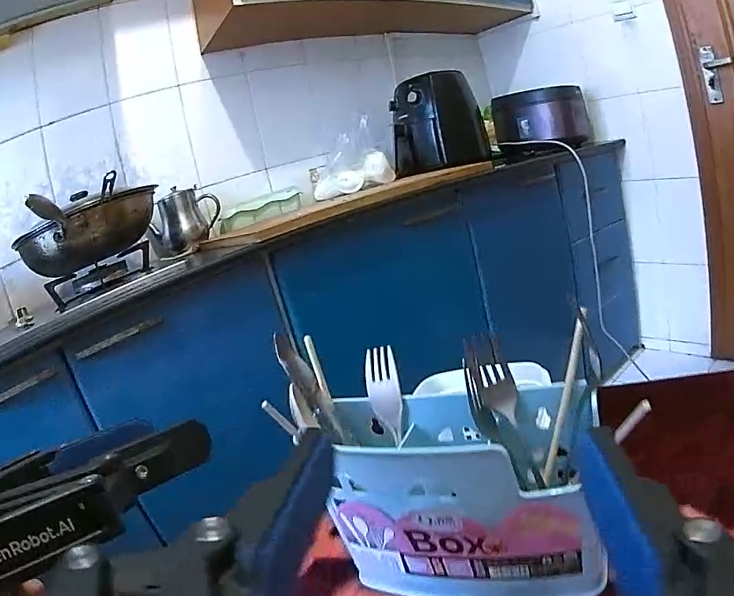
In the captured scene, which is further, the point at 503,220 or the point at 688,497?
the point at 503,220

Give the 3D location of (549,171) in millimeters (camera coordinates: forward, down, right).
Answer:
(1209, -349, 486)

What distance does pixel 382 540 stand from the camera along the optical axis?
0.297 metres

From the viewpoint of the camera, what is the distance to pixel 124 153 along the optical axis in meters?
1.094

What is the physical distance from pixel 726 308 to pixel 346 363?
48.83 inches

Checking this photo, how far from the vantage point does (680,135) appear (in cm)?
121.3

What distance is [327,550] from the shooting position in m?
0.385

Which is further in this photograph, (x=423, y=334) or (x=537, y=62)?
(x=537, y=62)

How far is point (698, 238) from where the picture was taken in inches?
50.50

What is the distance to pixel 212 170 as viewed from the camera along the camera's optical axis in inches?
48.49

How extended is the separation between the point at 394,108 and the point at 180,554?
135.1cm

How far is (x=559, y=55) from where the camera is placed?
1456mm

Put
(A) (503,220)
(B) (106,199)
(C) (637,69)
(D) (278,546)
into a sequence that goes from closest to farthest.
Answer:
1. (D) (278,546)
2. (B) (106,199)
3. (A) (503,220)
4. (C) (637,69)

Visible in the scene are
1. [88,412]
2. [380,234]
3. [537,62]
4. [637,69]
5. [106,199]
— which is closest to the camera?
[88,412]

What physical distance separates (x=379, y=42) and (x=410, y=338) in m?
1.064

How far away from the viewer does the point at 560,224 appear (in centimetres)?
125.1

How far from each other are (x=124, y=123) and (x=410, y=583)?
1.218 m

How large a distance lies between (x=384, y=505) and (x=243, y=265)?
579 mm

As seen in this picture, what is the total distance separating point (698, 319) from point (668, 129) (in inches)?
26.20

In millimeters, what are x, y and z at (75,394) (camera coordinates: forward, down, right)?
(640, 141, -460)

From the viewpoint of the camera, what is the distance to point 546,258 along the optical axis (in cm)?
122.2

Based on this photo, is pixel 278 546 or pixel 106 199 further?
pixel 106 199

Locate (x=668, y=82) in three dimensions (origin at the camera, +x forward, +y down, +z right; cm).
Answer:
(117.5, -69.6, 90.5)
